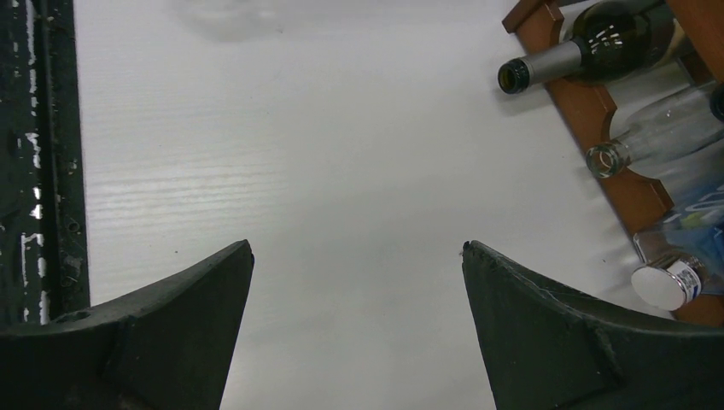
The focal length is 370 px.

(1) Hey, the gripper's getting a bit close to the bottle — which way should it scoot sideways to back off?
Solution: Left.
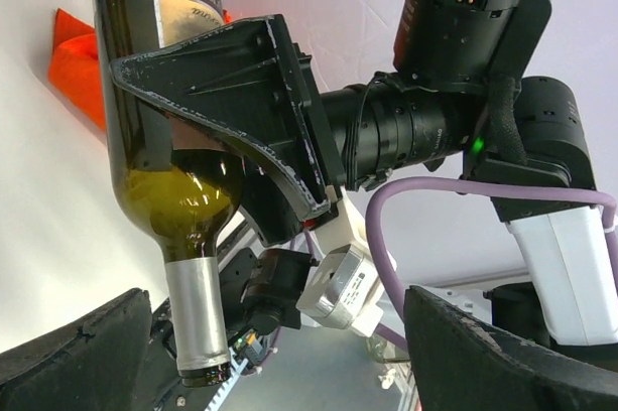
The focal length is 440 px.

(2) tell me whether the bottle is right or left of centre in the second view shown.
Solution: Left.
